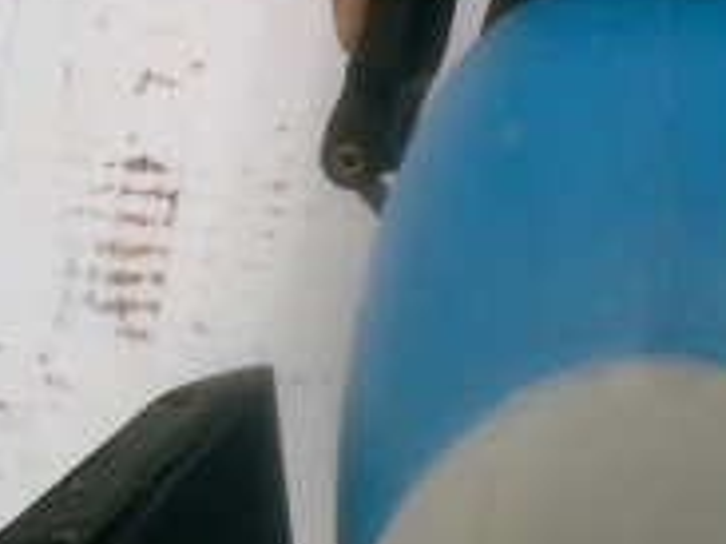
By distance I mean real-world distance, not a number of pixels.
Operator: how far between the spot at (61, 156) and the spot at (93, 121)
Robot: 0.02 metres
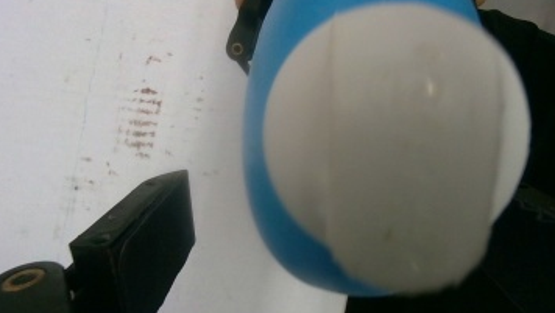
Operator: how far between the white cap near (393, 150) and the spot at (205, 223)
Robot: 0.30 metres
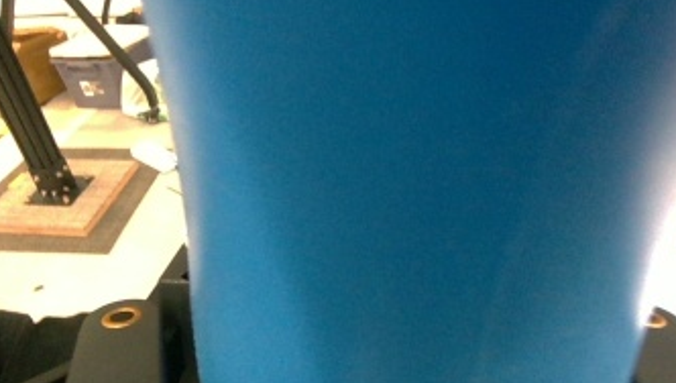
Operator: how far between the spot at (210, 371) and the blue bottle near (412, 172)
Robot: 0.05 metres
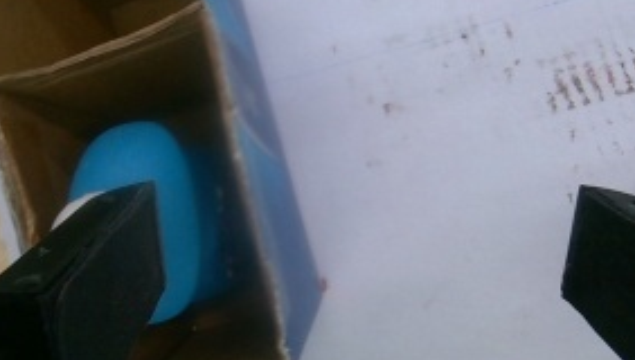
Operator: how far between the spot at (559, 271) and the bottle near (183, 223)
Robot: 0.27 metres
